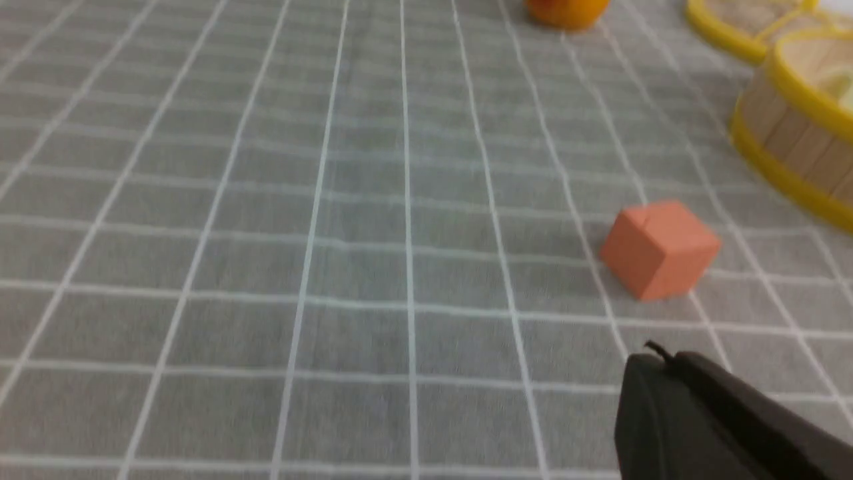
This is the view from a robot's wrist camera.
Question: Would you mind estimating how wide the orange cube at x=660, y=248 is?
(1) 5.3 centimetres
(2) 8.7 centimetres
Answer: 1

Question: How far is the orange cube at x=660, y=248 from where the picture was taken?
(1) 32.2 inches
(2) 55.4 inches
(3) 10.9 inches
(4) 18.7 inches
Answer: 3

